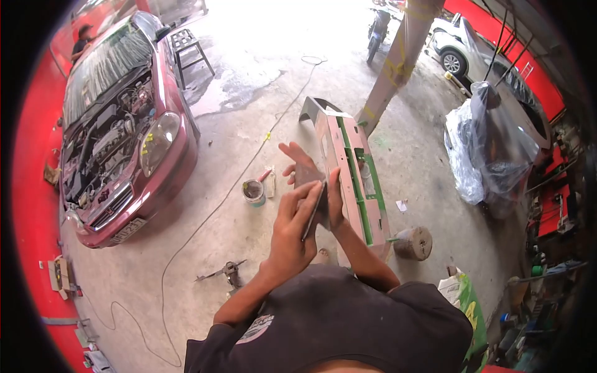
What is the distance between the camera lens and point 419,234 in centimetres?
136.1

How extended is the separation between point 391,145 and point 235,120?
5.918ft

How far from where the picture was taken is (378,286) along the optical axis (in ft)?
1.252

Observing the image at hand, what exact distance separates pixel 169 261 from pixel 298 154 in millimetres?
1718

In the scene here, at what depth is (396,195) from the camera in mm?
1793

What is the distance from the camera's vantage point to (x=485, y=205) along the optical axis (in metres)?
2.345

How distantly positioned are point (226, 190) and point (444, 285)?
193.7 cm

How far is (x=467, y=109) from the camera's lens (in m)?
2.376

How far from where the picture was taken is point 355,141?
1.097 metres

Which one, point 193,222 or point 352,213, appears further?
point 193,222

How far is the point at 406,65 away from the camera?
706 millimetres

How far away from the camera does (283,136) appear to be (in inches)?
73.40

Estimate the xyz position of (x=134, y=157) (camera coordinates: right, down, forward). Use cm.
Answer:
(-111.2, -21.6, 87.3)

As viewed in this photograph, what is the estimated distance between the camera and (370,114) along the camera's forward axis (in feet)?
3.709

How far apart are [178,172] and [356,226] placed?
124.3cm

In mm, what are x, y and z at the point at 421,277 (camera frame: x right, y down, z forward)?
(1135, 843, 1460)

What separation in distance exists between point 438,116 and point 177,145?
12.939ft

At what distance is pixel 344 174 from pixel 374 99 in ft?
1.666

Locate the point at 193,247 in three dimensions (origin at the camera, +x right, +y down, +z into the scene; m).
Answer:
(-0.966, 0.500, 1.426)
